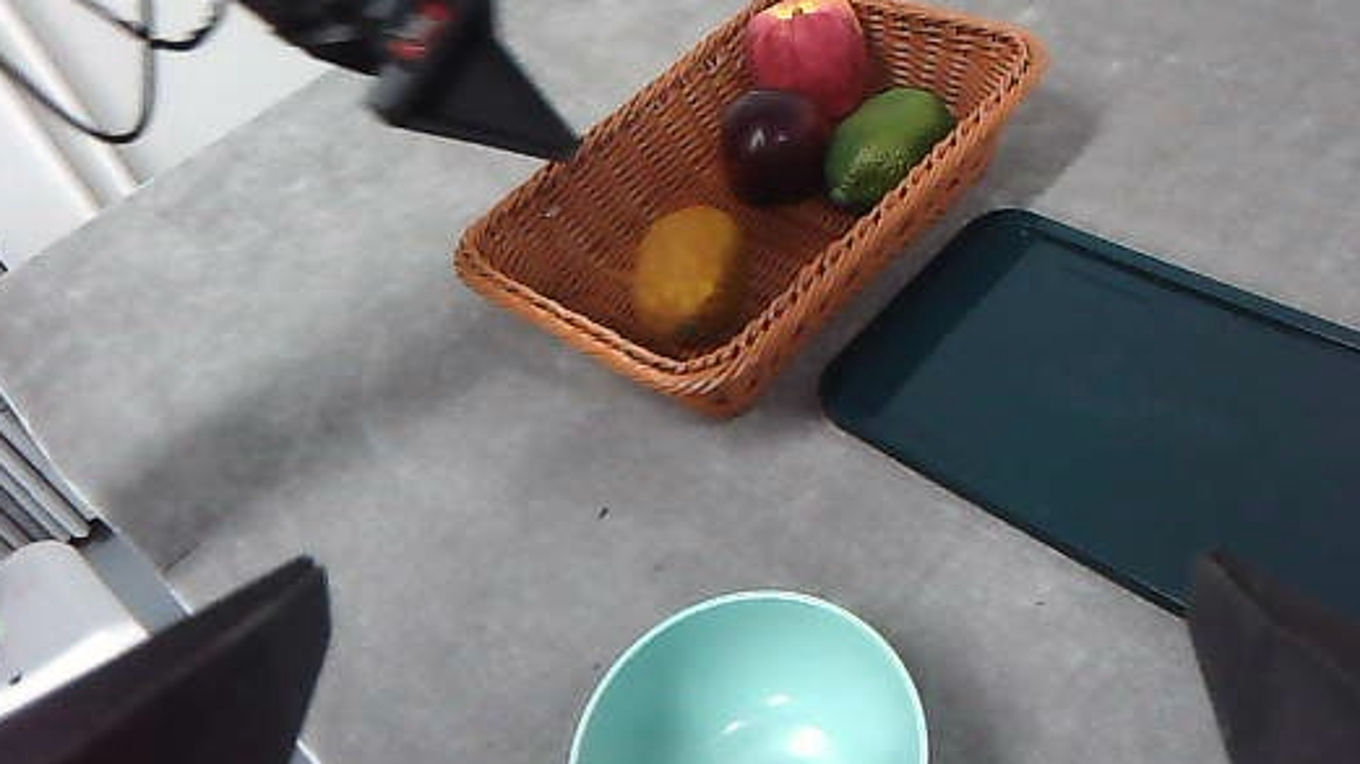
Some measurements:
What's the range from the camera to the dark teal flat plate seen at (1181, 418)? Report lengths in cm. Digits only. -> 50.7
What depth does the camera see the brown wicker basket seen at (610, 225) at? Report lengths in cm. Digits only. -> 65.1
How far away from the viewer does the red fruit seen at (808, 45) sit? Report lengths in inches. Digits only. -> 25.3
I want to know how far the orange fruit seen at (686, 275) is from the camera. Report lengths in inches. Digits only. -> 21.7
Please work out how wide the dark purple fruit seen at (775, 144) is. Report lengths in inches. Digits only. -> 2.2
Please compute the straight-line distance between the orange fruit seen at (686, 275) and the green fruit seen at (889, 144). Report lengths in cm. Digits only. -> 12.7
